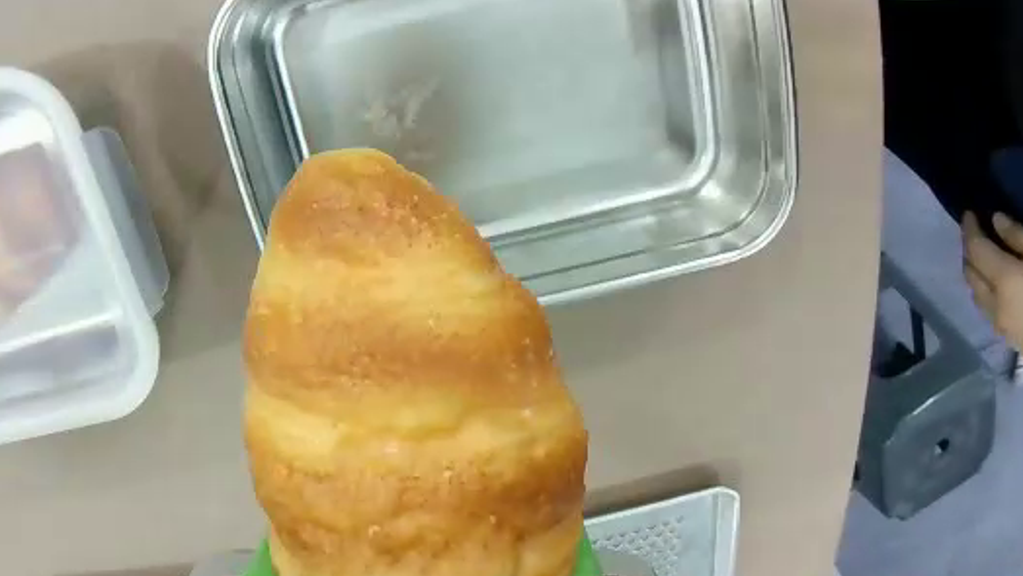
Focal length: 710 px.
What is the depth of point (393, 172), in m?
0.100
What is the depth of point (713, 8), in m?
0.232
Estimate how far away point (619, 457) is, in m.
0.338
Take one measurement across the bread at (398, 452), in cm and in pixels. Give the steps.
Physical span ≈ 5.1 cm
Edges: (248, 452), (586, 452)
Span in pixels = 586 - 248 = 338 px
